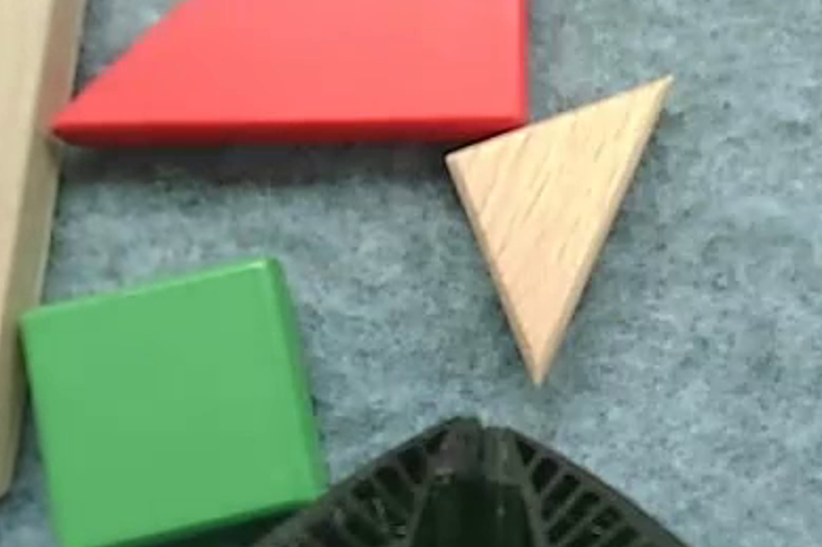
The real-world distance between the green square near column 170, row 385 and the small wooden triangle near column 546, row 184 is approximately 2 in.
